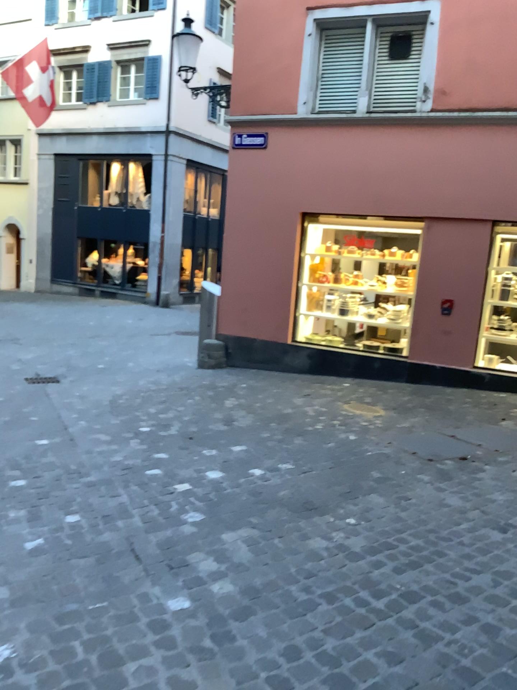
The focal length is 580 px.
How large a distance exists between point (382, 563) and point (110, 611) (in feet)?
4.06

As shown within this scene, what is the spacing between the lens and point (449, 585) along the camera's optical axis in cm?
251

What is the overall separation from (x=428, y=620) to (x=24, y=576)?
5.48 ft

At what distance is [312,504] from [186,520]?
758 millimetres

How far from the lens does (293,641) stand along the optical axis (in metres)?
2.07

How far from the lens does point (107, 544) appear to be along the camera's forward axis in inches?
111

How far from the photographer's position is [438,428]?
4871 mm

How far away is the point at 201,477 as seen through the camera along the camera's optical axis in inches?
149

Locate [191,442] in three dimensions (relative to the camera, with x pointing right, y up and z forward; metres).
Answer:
(-0.53, -0.83, 4.60)

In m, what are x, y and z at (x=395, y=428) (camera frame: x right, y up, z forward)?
(1.17, -0.77, 4.91)

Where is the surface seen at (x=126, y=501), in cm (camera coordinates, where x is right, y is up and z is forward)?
(-76, -95, 336)

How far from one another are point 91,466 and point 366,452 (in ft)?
6.49

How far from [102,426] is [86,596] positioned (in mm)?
2746

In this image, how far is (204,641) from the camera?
2062 millimetres

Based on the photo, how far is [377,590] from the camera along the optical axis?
8.02 feet

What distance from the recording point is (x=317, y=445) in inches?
179

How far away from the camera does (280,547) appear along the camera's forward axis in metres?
2.84
